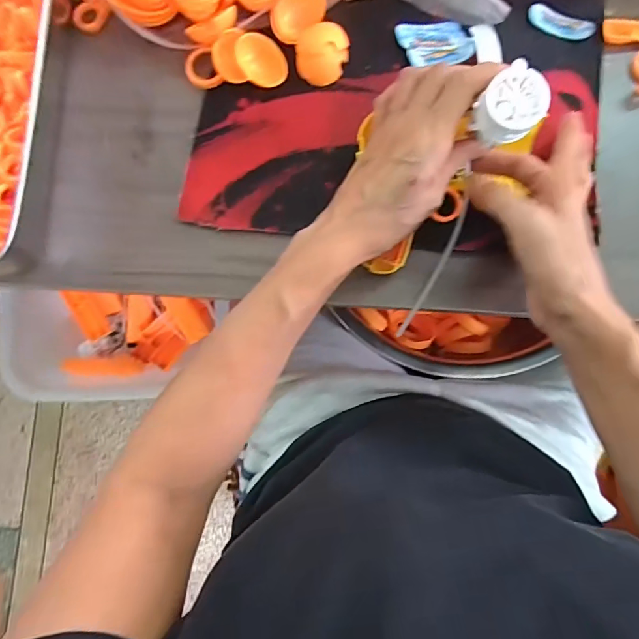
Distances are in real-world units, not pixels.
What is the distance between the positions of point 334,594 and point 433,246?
0.782 ft

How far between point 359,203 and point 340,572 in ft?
0.680

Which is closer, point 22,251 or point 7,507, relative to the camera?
point 22,251

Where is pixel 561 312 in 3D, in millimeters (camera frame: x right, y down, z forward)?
(145, -4, 262)

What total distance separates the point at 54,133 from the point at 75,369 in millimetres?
343

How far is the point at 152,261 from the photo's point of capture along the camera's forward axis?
348mm

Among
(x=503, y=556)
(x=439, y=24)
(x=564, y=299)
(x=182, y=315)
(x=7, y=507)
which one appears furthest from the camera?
(x=7, y=507)

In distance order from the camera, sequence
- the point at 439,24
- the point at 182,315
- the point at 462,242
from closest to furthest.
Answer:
the point at 462,242 → the point at 439,24 → the point at 182,315

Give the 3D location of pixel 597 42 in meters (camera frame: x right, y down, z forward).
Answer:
(0.222, -0.221, 0.351)

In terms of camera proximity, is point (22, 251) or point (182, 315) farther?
point (182, 315)

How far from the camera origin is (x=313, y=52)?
348 mm

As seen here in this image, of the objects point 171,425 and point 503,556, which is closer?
point 503,556

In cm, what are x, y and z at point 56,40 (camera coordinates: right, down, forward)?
(-22.7, -24.1, 37.9)

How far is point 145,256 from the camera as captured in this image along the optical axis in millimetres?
352

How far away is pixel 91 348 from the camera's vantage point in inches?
23.99

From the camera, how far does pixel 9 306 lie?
0.569 meters

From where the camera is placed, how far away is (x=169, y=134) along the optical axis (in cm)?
36.5

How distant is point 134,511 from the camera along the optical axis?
0.240m

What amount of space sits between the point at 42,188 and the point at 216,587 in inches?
13.00

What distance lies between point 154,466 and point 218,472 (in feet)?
0.144

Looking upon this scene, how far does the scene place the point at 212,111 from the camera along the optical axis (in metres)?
0.363

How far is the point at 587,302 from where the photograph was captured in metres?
0.253

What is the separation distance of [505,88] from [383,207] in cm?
9.5
